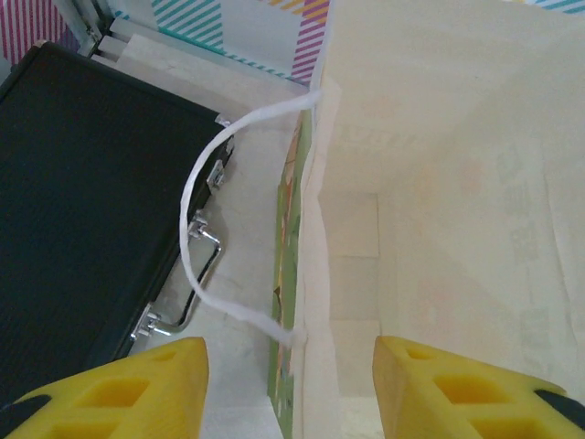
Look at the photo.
Out of the spot at (86, 382) and the black case at (91, 183), the one further from the camera is the black case at (91, 183).
Of the spot at (74, 170) and the spot at (193, 86), the shallower in depth is the spot at (74, 170).
A straight line from the spot at (573, 165) to the black case at (91, 183) would be 33.1 centimetres long.
The spot at (390, 296) lies at roughly 37.1 centimetres from the camera.
Of the spot at (273, 290) and the spot at (573, 165), the more remote from the camera is the spot at (273, 290).
The camera's distance to the spot at (67, 68) comes out to 32.8 centimetres.
